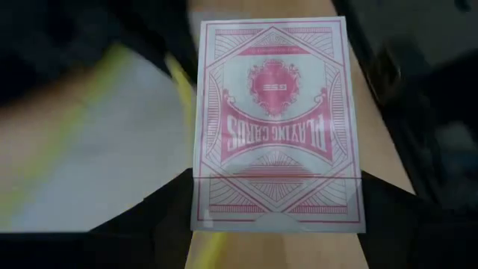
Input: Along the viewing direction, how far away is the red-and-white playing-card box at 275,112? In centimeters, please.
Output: about 10.5 cm
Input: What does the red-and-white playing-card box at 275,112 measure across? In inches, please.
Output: about 2.7 in
